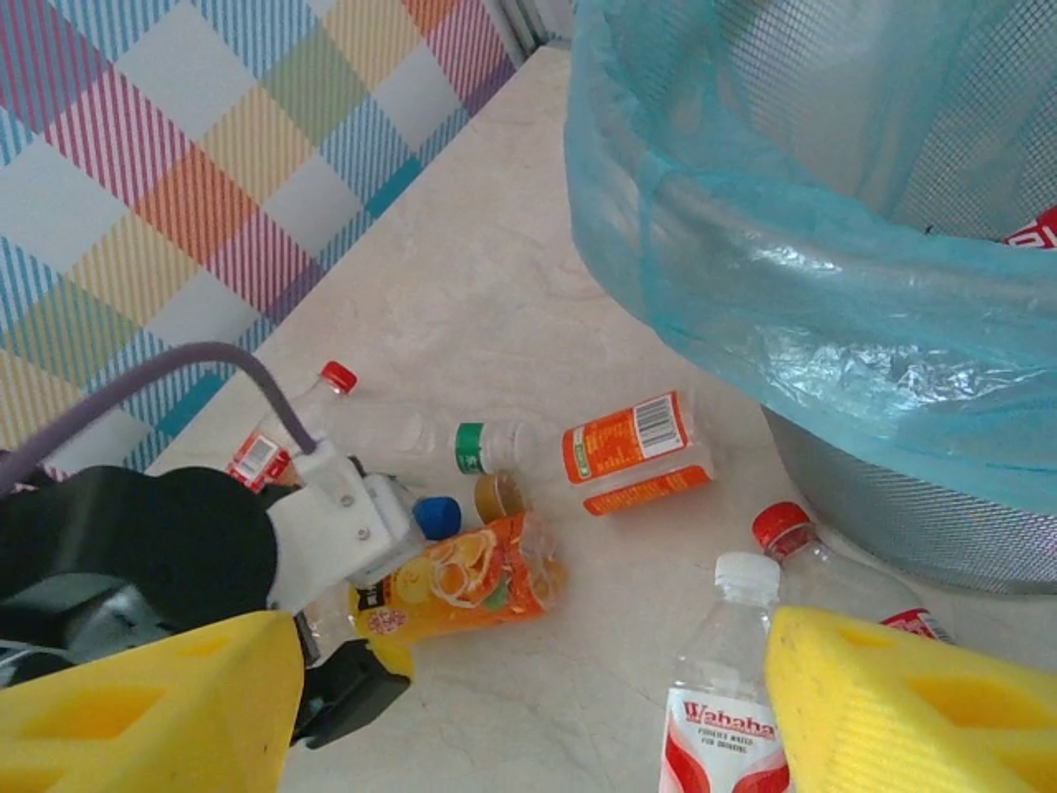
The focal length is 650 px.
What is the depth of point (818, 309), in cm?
14.0
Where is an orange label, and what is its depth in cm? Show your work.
Pixel: (687, 478)
Opposite edges: (587, 509), (705, 472)
Apparent size = √((705 − 587)² + (509 − 472)²) = 124 px
True size ≈ 7.4 cm
Distance from the camera = focal length × true size ÷ apparent size = 650 × 7.4 ÷ 124 = 38.8 cm
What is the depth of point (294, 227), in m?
0.723
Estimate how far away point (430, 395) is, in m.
0.549
